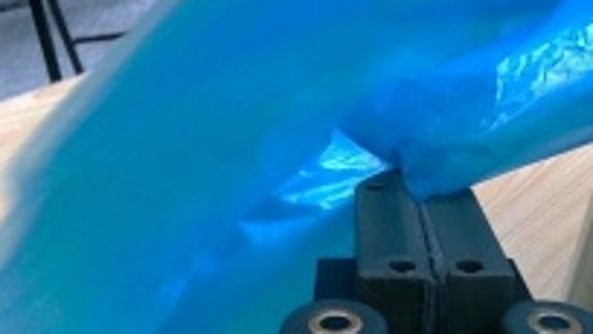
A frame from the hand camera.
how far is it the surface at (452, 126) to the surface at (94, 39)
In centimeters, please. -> Approx. 158.4 cm.
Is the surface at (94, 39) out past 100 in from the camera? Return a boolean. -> False
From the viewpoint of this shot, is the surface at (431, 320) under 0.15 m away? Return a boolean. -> True
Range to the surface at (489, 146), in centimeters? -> Approx. 9.8 cm.
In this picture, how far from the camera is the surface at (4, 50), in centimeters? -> Approx. 166.9 cm.
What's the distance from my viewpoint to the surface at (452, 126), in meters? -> Approx. 0.102 m.
